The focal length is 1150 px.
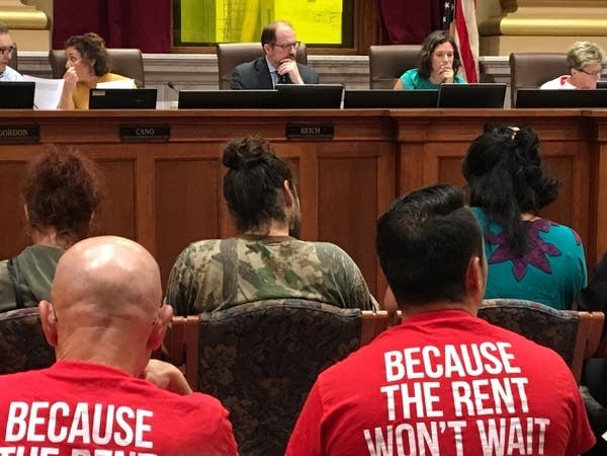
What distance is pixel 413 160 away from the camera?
4770 mm

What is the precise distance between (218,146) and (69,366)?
3106mm

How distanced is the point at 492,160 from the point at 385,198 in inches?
57.8

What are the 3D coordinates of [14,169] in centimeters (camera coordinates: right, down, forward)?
(-112, -23, 448)

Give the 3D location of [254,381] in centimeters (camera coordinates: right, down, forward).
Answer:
(-11, 34, 259)

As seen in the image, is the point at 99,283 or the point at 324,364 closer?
the point at 99,283

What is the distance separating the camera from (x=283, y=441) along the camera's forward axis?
264 cm

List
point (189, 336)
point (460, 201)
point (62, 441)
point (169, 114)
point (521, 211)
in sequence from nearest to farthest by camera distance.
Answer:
point (62, 441), point (460, 201), point (189, 336), point (521, 211), point (169, 114)

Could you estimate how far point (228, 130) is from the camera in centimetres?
474

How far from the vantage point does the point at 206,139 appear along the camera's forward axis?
4715mm

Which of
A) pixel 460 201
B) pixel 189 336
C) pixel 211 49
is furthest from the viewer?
pixel 211 49

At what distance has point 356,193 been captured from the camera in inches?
188

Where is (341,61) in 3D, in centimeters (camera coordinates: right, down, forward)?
(27, -116, 805)

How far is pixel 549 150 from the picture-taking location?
488 centimetres

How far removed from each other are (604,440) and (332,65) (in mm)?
5597

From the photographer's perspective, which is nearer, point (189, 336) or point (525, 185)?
point (189, 336)

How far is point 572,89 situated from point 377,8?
347 centimetres

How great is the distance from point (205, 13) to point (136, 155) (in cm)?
378

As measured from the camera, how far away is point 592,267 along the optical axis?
4.78 meters

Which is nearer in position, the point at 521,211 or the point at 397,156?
the point at 521,211

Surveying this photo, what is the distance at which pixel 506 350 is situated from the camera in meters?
1.80

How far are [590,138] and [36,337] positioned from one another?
3.09m

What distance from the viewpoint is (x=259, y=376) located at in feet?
8.48
